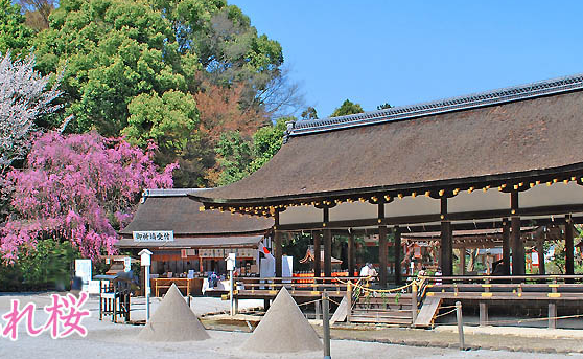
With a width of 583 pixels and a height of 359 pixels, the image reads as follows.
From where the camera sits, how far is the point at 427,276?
18777 millimetres

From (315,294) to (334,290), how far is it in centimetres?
59

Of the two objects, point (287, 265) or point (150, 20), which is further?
point (150, 20)

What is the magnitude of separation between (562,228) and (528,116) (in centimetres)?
790

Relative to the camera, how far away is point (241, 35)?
2182 inches

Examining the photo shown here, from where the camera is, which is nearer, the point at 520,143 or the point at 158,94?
the point at 520,143

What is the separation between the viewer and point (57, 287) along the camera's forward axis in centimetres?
1221

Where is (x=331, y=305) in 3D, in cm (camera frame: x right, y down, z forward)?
(119, 369, 2156)

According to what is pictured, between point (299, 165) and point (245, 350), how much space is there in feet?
33.1

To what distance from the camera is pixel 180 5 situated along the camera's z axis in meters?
51.9

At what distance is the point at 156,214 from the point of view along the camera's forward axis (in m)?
36.4

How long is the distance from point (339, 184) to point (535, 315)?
6.15 metres

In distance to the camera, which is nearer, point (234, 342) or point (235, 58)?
point (234, 342)

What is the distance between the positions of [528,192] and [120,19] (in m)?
32.7

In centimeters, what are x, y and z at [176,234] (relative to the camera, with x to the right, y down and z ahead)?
(-538, 258, 3440)

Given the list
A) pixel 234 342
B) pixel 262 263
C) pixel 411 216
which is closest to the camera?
pixel 234 342

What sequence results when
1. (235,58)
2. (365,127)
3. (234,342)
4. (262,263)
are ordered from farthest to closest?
(235,58) → (262,263) → (365,127) → (234,342)

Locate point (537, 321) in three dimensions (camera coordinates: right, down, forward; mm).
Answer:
(5972, 3451, 17578)

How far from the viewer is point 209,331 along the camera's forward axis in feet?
61.5

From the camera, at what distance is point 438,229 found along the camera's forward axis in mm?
24653

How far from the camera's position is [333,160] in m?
22.7

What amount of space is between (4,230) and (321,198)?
74.6 ft

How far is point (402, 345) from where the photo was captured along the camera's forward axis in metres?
15.0
